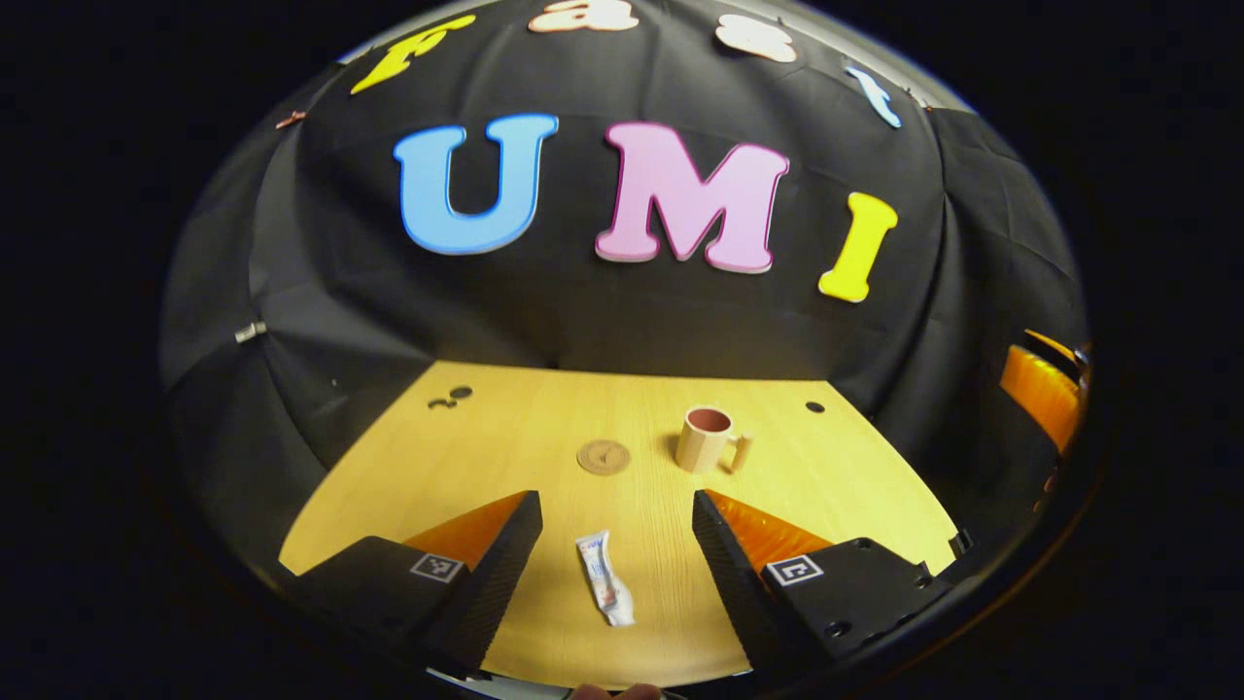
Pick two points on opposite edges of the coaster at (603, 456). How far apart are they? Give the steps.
Real size: about 9.0 cm
Edge pixels: (576, 457), (630, 457)
Size in the image = 630 - 576 = 54 px
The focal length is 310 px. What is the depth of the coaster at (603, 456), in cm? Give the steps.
Depth = focal length * real size / size in the image = 310 * 9.0 / 54 = 51.7 cm
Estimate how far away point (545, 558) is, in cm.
30.5
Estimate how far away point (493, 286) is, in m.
0.573
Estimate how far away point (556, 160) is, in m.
0.431
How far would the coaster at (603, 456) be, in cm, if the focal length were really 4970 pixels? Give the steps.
Depth = focal length * real size / size in the image = 4970 * 9.0 / 54 = 828.3 cm
